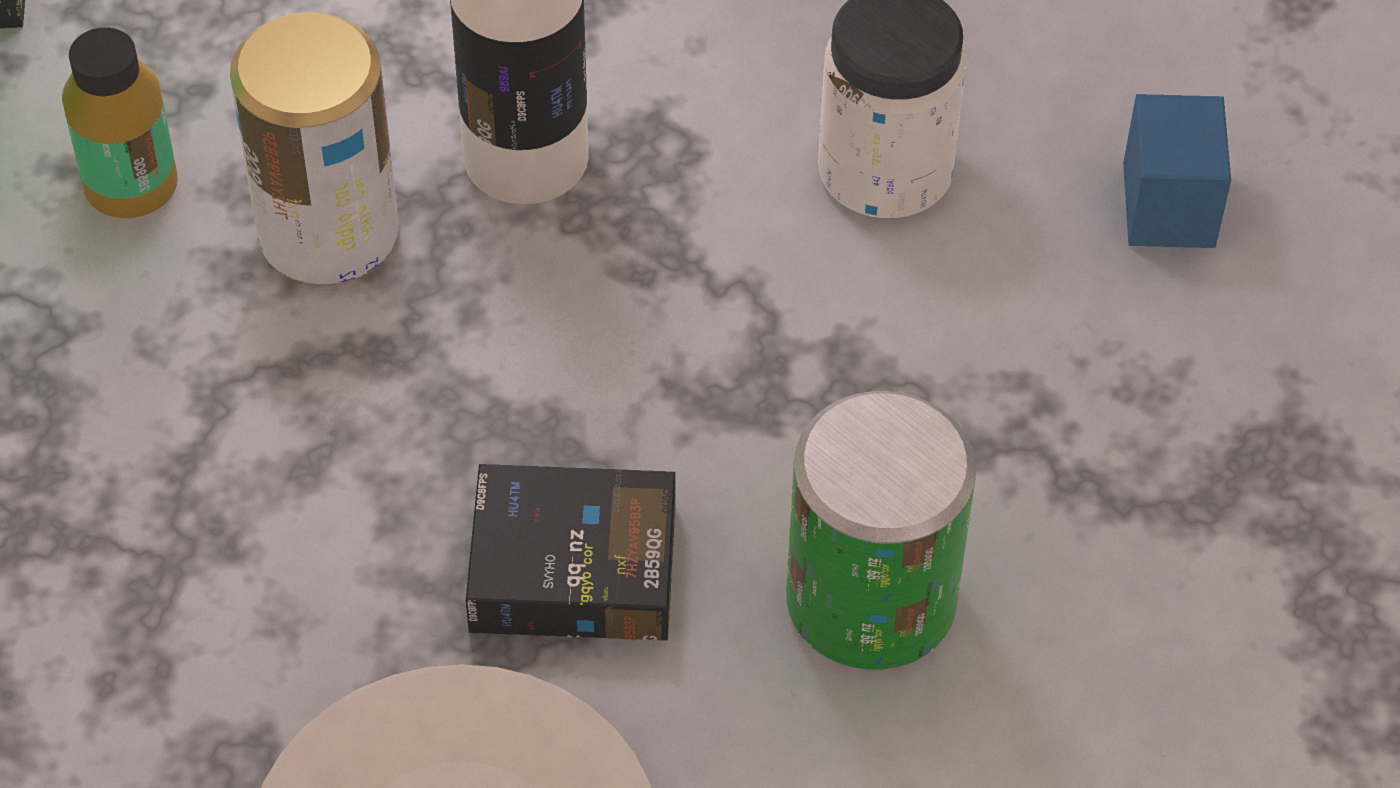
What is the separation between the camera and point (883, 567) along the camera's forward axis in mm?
1272

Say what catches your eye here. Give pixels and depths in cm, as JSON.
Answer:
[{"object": "can", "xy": [316, 147], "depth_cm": 137.5}, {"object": "bottle", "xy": [118, 126], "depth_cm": 143.0}]

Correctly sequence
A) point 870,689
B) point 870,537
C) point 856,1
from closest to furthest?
point 870,537 < point 870,689 < point 856,1

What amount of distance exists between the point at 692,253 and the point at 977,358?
144mm

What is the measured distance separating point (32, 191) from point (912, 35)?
424mm

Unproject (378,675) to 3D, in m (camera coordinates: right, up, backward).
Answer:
(-0.137, -0.120, -1.341)

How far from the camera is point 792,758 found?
1.320m

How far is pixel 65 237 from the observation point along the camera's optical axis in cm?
147.5

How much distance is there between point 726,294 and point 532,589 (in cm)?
19.9

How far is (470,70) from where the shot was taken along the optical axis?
1424mm

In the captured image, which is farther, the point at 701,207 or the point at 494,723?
the point at 701,207

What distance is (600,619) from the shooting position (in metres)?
1.339

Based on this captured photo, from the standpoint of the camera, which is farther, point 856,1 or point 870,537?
point 856,1

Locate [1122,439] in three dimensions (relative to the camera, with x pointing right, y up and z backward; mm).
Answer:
(190, -20, -1415)

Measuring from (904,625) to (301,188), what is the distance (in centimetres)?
33.4

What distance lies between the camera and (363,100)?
1.371 m

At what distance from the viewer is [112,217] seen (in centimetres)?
148.3

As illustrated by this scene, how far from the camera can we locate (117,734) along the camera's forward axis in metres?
1.323
